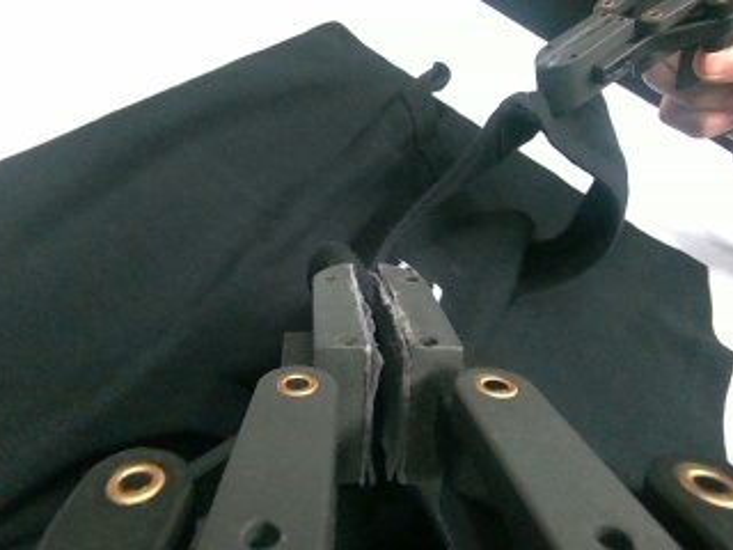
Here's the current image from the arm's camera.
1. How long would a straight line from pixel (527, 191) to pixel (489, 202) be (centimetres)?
4.0 centimeters.
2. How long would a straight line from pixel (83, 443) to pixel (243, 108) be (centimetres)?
18.9 centimeters.
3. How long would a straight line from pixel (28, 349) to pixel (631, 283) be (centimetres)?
30.3 centimeters.
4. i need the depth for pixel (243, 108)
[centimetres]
26.7 centimeters.
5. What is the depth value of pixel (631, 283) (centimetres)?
30.2 centimeters.
